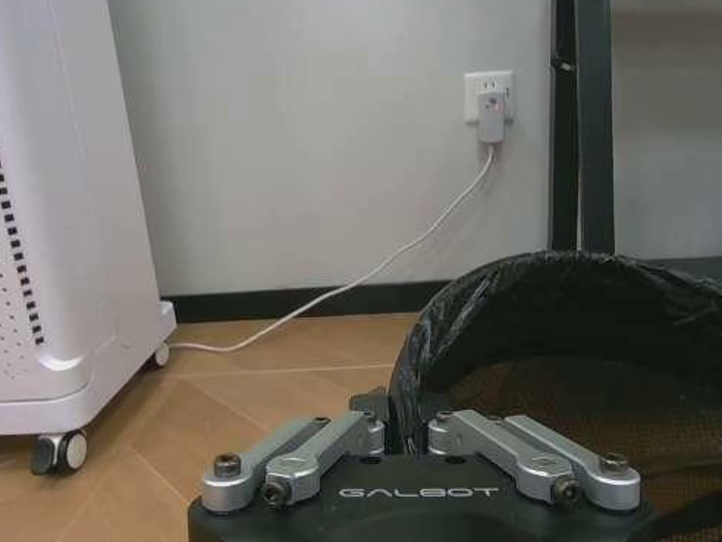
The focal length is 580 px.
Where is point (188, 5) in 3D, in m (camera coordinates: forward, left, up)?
(0.974, 0.291, 0.449)

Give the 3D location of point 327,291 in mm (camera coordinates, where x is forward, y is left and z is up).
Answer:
(1108, 63, -39)

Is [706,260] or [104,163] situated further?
[706,260]

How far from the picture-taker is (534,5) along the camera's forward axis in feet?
3.104

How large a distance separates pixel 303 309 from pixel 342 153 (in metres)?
0.288

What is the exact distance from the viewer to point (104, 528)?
584 millimetres

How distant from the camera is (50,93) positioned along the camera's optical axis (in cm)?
63.2

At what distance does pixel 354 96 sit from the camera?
1004 mm

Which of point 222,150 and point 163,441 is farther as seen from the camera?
point 222,150

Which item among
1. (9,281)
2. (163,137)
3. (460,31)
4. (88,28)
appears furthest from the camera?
(163,137)

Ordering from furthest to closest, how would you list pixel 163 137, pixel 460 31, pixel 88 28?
1. pixel 163 137
2. pixel 460 31
3. pixel 88 28

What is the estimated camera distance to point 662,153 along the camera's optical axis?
1006 millimetres

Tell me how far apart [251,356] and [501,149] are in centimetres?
56.1

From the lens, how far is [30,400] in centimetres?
64.9

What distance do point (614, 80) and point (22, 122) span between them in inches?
34.83

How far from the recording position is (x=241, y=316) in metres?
1.125

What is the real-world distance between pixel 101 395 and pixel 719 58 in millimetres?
1081

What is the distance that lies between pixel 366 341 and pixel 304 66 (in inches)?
19.03

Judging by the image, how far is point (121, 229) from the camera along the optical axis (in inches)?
30.94

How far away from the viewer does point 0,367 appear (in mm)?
640

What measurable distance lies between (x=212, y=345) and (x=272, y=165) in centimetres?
33.9

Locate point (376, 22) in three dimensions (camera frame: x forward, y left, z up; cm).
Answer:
(96.7, -2.6, 41.7)
